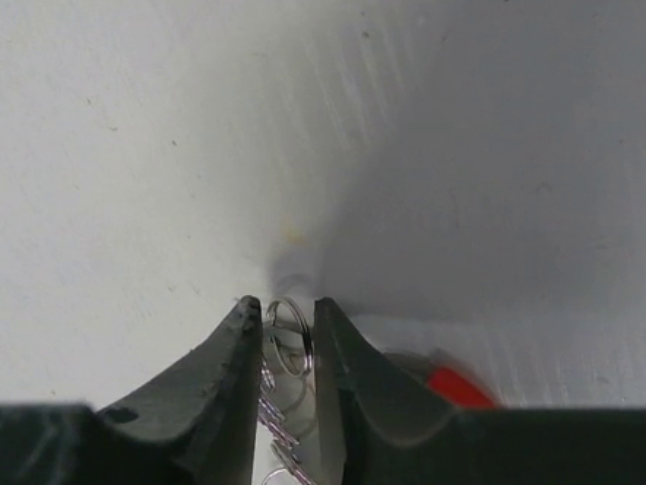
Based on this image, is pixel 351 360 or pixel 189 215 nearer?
pixel 351 360

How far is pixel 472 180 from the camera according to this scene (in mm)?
113

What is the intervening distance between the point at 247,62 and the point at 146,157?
50 millimetres

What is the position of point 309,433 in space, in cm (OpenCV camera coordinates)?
(-0.5, 6.0, 18.0)

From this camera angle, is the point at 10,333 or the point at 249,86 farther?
the point at 10,333

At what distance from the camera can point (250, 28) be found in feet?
0.403

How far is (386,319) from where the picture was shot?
5.56 inches

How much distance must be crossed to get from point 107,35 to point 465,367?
12.4cm

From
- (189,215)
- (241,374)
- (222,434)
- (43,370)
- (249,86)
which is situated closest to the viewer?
(222,434)

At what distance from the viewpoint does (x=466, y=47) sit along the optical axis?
0.333 feet

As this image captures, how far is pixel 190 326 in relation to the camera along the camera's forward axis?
0.189m

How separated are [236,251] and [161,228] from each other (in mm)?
29

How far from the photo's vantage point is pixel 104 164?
17.3 centimetres

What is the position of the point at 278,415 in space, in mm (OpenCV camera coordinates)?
(-15, 56, 182)

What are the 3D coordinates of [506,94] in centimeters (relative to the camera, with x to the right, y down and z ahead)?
(3.2, -2.6, 10.2)

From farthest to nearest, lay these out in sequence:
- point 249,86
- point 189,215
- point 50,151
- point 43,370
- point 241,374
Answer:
point 43,370, point 50,151, point 189,215, point 249,86, point 241,374

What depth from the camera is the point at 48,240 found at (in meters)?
0.214

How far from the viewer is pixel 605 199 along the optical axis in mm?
101

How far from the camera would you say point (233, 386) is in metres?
0.088

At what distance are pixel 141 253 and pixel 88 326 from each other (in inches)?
2.60

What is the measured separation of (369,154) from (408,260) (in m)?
0.026

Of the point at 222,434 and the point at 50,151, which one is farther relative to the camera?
the point at 50,151

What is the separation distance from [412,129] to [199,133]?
59mm
